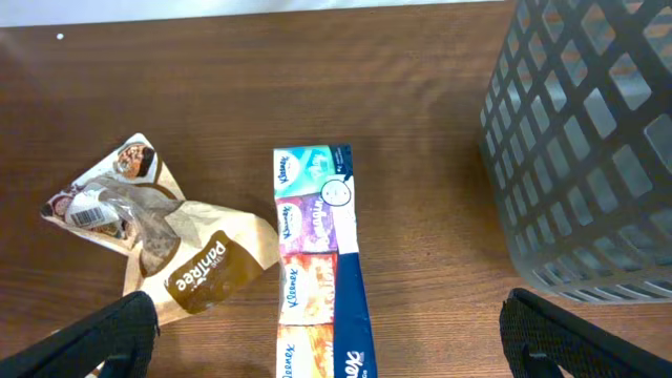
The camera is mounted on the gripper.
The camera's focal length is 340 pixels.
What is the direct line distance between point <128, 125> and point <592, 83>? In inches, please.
The distance separating point <128, 125> and point <592, 83> is roughly 18 inches.
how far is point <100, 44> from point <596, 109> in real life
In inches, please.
The distance separating point <596, 109> and point <100, 44> is roughly 23 inches.
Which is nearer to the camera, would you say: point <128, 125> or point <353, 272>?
Of point <128, 125> and point <353, 272>, the one in front from the camera's view is point <353, 272>.
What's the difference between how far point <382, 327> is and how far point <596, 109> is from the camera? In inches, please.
Along the optical axis, point <382, 327> is offset behind point <596, 109> by 5 inches.
